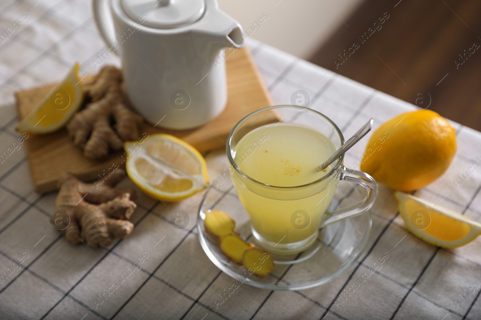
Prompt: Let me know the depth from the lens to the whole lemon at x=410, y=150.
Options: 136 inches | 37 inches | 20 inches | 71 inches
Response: 20 inches

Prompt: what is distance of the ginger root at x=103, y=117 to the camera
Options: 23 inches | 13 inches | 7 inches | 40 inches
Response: 23 inches

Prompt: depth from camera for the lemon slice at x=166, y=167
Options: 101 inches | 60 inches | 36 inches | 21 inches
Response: 21 inches

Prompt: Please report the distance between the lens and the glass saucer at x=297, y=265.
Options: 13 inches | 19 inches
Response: 19 inches

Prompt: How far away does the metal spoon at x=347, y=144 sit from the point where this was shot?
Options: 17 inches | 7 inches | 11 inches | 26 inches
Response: 17 inches

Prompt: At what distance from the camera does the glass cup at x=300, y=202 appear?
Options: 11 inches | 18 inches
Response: 18 inches

